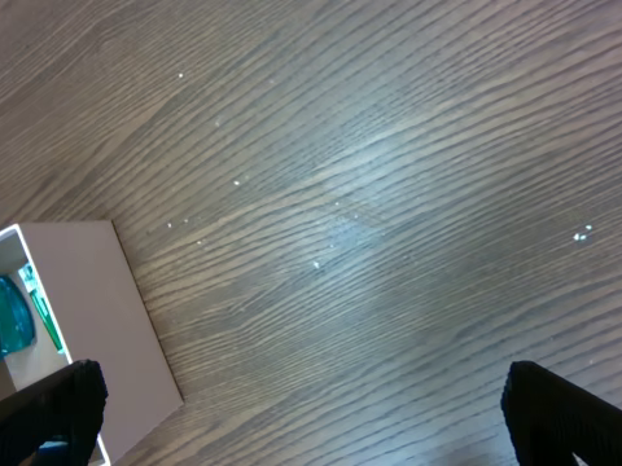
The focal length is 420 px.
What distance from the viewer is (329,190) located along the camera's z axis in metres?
0.347

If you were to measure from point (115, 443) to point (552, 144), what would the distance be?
1.255 feet

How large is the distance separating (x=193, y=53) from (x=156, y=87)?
0.152 feet

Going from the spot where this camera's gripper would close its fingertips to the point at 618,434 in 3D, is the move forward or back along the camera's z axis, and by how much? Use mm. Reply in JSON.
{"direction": "back", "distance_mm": 32}

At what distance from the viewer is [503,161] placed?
317 mm

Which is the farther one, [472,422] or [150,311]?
[150,311]

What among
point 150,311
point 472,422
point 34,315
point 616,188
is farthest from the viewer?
point 34,315

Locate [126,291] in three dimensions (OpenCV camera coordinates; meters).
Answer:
(-0.166, 0.053, 0.373)

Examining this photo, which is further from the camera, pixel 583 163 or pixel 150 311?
pixel 150 311

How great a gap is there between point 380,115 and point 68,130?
29.9cm

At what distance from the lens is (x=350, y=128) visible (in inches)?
13.40

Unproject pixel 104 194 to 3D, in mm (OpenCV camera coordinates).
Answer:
(-197, -37, 394)

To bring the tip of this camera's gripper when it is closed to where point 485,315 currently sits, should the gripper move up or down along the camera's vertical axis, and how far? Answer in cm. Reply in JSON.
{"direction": "down", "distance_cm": 2.8}

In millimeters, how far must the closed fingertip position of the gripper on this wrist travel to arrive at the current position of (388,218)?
255

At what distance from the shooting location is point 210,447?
1.255 feet

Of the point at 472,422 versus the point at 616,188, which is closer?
the point at 616,188

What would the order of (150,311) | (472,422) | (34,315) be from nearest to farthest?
1. (472,422)
2. (150,311)
3. (34,315)

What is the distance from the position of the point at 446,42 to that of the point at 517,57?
0.172 feet

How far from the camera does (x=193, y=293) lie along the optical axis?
378mm

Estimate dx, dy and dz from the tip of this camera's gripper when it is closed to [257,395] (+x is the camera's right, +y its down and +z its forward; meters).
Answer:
(-0.045, 0.109, 0.275)

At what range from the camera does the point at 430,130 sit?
32.7 cm

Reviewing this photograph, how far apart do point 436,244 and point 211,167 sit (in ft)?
0.656

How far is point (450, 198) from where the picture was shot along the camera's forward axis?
0.326 metres

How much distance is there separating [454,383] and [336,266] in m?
0.130

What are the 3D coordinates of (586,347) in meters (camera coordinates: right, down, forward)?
(0.201, 0.084, 0.310)

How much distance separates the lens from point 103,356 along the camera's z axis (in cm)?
31.7

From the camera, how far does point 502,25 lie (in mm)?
312
